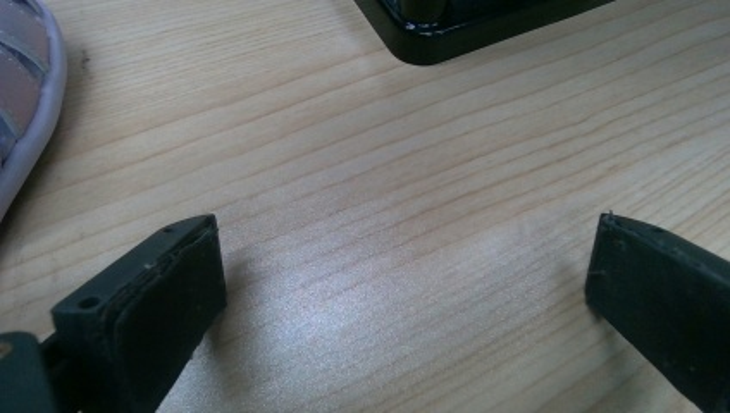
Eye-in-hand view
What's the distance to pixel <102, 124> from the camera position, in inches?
Looks like 4.8 in.

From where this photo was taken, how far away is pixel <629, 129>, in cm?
Approximately 12.0 cm.

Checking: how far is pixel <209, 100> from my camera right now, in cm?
12.6 cm.

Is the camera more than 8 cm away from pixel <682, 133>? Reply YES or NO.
YES.

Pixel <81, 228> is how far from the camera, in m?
0.106 m from the camera.

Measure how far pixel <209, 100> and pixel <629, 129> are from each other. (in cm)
~13.9 cm

